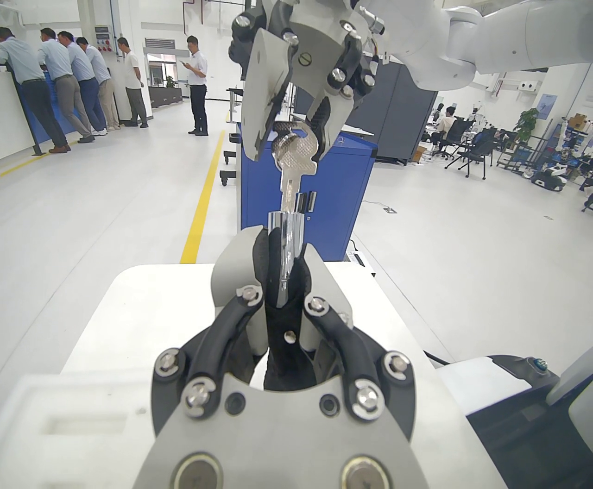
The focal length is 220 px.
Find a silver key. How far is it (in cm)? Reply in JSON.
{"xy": [293, 152], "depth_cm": 11.7}
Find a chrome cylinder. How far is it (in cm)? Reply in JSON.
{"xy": [289, 224], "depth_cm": 10.8}
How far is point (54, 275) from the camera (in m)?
1.204
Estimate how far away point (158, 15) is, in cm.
481.5
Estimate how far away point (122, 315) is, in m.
0.395
